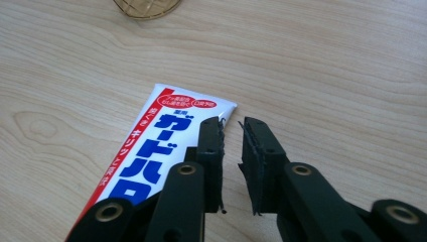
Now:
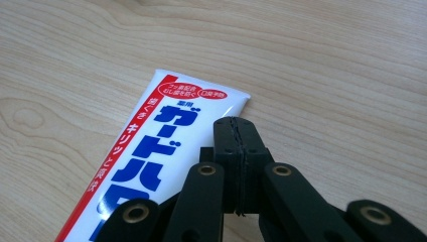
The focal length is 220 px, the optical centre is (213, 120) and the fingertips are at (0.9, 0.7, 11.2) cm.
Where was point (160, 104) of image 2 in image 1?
[159, 113]
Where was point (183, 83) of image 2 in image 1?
[179, 95]
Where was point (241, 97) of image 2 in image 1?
[228, 106]
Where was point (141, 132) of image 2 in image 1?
[144, 136]
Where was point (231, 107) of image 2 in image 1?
[220, 114]
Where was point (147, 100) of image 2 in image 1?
[148, 110]
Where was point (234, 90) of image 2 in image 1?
[222, 100]
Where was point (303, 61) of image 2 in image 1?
[283, 73]
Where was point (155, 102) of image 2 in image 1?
[155, 111]
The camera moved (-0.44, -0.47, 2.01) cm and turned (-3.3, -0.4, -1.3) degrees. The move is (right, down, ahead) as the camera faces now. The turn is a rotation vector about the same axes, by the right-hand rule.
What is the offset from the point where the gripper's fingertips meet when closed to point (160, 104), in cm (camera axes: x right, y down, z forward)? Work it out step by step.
Same point in image 1: (159, 113)
Lens distortion: small
Without the rotation = (159, 113) rotated by (3.3, 0.4, 1.3) degrees = (161, 99)
Disparity in y = 99 − 104 = -5 px, too small to triangulate
Estimated depth ≈ 12.0 cm
Right of the camera = (x − centre x) × depth ÷ focal length = (160 − 213) × 12.0 ÷ 220 = -2.9 cm
Down from the camera = (y − centre y) × depth ÷ focal length = (104 − 120) × 12.0 ÷ 220 = -0.9 cm
Offset = (right, down, depth) − fingertips = (-2.9, -0.9, 12.0) − (0.9, 0.7, 11.2) = (-3.8, -1.6, 0.8) cm
Would the fingertips close on that exact spot? maybe
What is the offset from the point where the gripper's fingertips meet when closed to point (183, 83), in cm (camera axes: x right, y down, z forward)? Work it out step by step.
Same point in image 1: (179, 95)
Lens distortion: small
Without the rotation = (179, 95) rotated by (3.3, 0.4, 1.3) degrees = (181, 81)
Disparity in x = 181 − 183 = -2 px, too small to triangulate
Estimated depth ≈ 13.0 cm
Right of the camera = (x − centre x) × depth ÷ focal length = (183 − 213) × 13.0 ÷ 220 = -1.8 cm
Down from the camera = (y − centre y) × depth ÷ focal length = (83 − 120) × 13.0 ÷ 220 = -2.2 cm
Offset = (right, down, depth) − fingertips = (-1.8, -2.2, 13.0) − (0.9, 0.7, 11.2) = (-2.7, -2.9, 1.8) cm
Would the fingertips close on that exact spot? no
